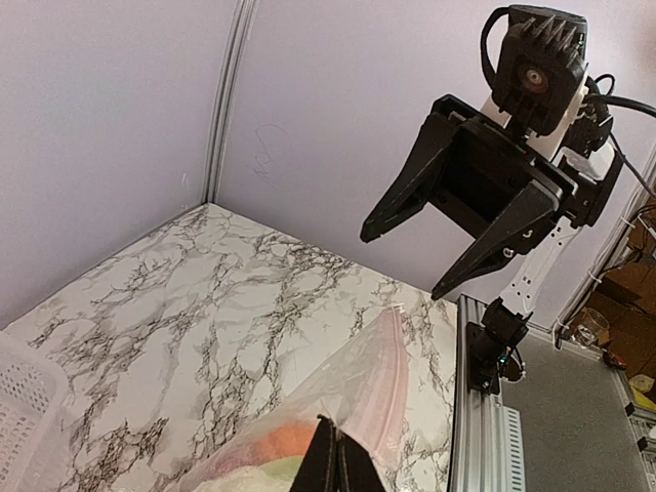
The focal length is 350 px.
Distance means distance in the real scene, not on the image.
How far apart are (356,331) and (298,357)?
134 millimetres

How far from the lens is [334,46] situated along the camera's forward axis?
0.677 m

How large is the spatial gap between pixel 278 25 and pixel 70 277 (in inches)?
27.80

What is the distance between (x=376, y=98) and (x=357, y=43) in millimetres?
134

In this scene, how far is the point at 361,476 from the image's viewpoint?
0.207 feet

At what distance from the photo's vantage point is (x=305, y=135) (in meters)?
0.786

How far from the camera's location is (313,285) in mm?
716

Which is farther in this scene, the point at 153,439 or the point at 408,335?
the point at 408,335

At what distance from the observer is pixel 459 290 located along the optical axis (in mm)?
842

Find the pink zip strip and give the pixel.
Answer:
(381, 379)

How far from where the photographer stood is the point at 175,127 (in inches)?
26.70

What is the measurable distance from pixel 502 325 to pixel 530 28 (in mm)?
564

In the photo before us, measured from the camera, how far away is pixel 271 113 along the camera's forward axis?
0.786 m

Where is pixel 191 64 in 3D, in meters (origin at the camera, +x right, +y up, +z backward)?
(-0.311, 0.408, -0.629)

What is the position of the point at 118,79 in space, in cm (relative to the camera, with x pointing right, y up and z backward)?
(-37.7, 30.2, -47.0)

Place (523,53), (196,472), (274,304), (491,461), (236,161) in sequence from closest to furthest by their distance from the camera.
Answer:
(523,53) → (196,472) → (491,461) → (274,304) → (236,161)

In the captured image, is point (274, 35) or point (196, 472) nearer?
point (196, 472)

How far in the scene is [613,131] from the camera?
1.835 ft
